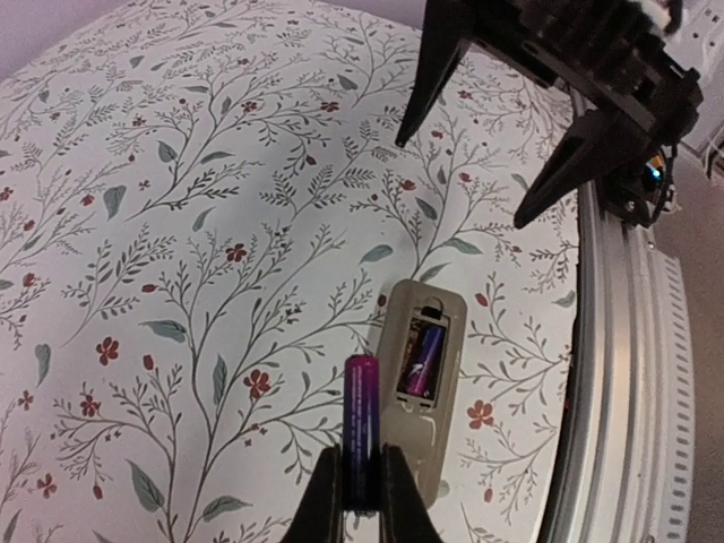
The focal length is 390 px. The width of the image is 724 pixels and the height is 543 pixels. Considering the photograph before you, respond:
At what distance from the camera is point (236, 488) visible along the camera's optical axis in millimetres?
171

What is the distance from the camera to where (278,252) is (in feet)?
0.821

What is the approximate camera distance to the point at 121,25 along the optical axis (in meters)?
0.406

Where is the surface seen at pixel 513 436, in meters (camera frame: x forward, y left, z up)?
(0.207, -0.094, -0.103)

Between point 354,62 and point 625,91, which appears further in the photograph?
point 354,62

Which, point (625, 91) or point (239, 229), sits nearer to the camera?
point (625, 91)

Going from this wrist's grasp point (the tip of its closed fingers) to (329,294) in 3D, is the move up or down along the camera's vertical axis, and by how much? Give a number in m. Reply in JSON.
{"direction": "up", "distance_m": 0.034}

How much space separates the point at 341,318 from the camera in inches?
9.16

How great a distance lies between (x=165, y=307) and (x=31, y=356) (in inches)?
4.04

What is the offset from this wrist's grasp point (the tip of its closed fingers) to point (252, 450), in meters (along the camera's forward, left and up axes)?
(0.090, 0.057, -0.046)

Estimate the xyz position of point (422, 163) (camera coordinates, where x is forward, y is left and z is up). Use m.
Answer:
(0.318, -0.054, 0.088)

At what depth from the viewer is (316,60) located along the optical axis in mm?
388

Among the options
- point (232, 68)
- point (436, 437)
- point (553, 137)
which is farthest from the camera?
point (553, 137)

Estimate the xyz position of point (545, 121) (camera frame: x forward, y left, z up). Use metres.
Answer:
(0.402, -0.222, 0.172)

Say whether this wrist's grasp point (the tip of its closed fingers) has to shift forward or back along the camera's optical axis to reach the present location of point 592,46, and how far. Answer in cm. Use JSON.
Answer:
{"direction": "back", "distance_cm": 2.6}

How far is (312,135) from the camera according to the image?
317 millimetres

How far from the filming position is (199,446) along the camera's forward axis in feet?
0.588

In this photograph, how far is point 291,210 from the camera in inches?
10.62

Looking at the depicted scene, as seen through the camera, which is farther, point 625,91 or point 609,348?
point 609,348

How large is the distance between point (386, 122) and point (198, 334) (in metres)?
0.247

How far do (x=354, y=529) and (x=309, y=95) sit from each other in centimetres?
35.4

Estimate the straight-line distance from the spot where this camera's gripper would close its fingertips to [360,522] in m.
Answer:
0.113

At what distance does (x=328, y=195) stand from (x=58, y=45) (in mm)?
493

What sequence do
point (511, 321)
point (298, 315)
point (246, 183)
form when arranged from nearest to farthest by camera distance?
1. point (298, 315)
2. point (511, 321)
3. point (246, 183)

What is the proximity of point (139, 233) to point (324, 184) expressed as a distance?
0.141m

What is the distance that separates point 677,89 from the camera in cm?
11.4

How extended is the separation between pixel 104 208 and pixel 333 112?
0.215 metres
